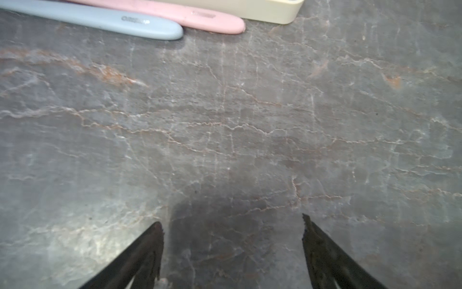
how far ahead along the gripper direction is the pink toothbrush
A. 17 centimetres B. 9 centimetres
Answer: B
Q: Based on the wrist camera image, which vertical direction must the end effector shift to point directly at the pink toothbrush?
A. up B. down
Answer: A
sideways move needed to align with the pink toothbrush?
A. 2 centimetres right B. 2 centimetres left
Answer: B
